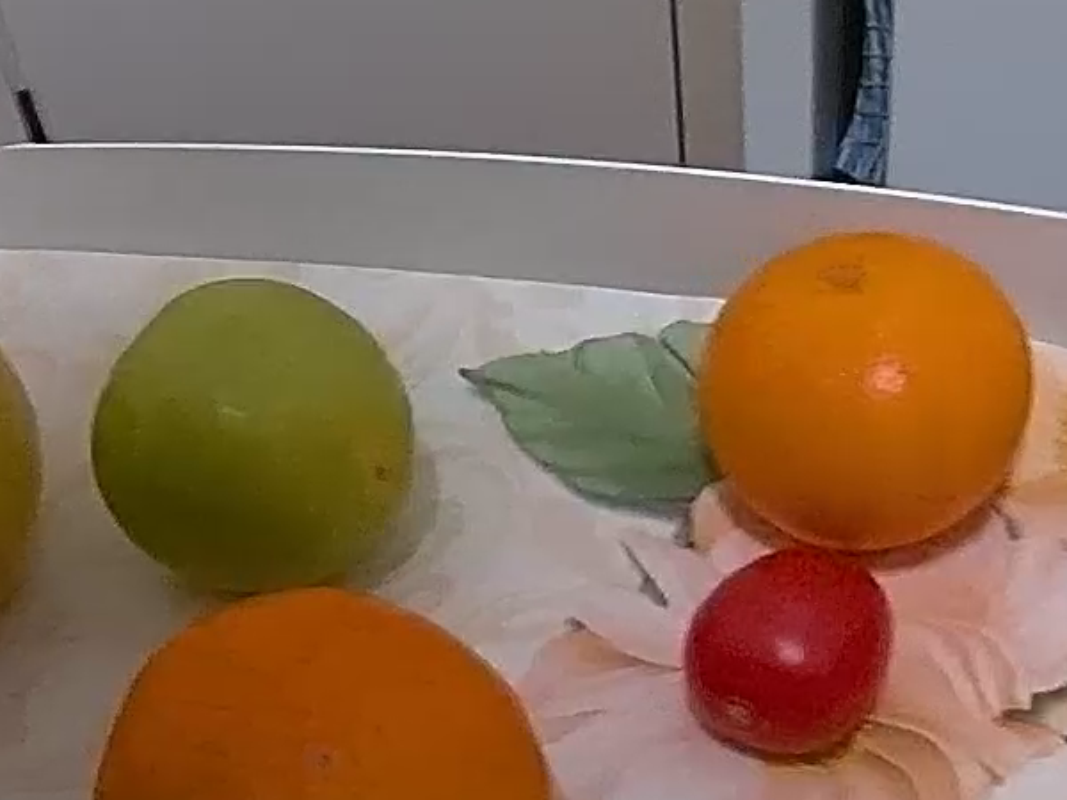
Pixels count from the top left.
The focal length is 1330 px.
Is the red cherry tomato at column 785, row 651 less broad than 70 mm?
yes
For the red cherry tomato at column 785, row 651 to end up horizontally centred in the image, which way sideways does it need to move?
left
